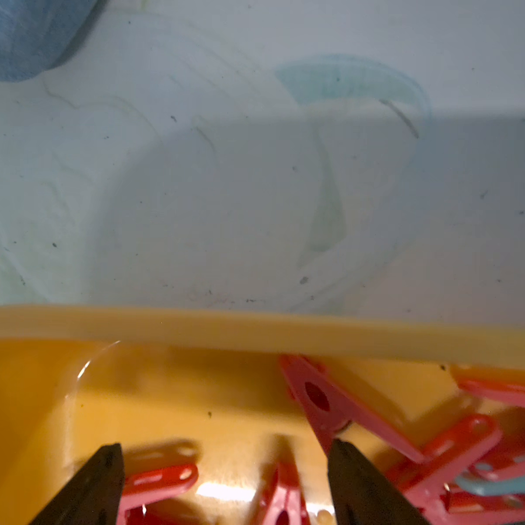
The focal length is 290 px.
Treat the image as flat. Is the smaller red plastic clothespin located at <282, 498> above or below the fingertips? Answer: Below
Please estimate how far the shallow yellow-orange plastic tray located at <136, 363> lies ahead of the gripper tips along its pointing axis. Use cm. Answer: Roughly 2.9 cm
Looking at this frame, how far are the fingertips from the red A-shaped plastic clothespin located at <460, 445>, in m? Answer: Roughly 0.081 m
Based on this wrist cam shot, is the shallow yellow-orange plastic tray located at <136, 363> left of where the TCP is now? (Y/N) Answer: Y
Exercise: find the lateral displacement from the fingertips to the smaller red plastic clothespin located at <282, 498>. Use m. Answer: Right 0.021 m
